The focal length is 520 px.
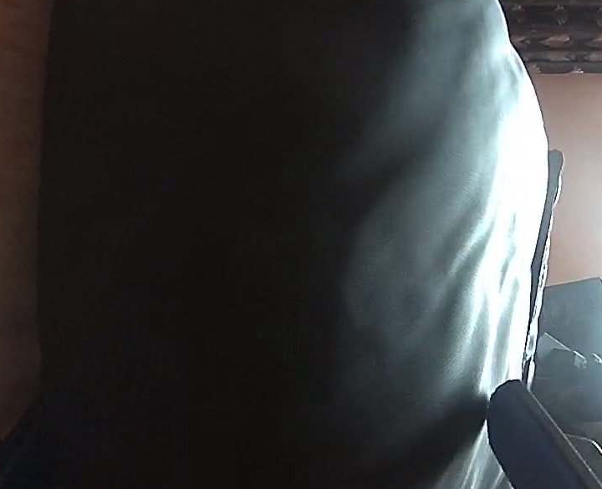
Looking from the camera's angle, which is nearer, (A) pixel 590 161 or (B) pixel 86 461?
(B) pixel 86 461

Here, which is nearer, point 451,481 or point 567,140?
point 451,481

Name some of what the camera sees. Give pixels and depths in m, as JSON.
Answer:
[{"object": "black pants", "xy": [283, 214], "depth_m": 0.076}]

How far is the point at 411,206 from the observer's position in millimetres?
86

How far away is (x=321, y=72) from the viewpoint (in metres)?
0.08

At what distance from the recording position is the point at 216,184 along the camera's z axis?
0.07 m

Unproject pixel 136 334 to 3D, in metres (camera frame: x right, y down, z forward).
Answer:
(-0.026, 0.014, 0.077)

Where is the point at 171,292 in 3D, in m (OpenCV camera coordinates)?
(-0.020, 0.007, 0.076)

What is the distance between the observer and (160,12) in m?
0.08

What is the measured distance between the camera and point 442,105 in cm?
9.1

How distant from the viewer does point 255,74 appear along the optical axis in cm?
7.6

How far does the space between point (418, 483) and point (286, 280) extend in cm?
5.2

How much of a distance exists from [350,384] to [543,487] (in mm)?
51

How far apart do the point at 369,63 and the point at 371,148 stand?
0.01 metres

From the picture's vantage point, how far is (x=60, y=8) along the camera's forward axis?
3.40 inches

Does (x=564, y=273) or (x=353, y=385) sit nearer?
(x=353, y=385)

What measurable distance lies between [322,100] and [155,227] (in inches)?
1.27

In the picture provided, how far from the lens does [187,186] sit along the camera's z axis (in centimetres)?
7.6
